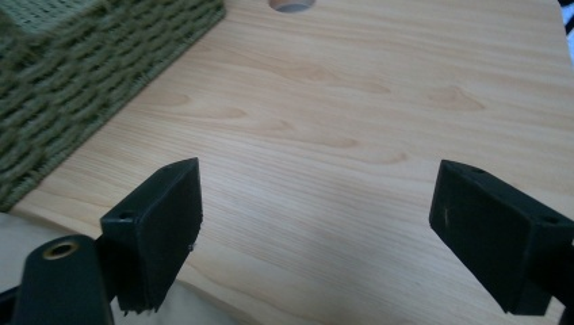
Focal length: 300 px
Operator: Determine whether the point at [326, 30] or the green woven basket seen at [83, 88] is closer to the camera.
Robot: The green woven basket seen at [83, 88].
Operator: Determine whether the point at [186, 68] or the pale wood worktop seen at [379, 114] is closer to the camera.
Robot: The pale wood worktop seen at [379, 114].
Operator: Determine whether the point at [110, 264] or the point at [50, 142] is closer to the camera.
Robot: The point at [110, 264].
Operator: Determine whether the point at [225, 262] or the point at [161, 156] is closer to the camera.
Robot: The point at [225, 262].
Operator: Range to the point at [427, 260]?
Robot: 15.3 cm.
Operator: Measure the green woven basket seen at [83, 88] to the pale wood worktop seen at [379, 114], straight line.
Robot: 20.5 cm.
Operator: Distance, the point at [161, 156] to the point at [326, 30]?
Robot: 18.3 cm.
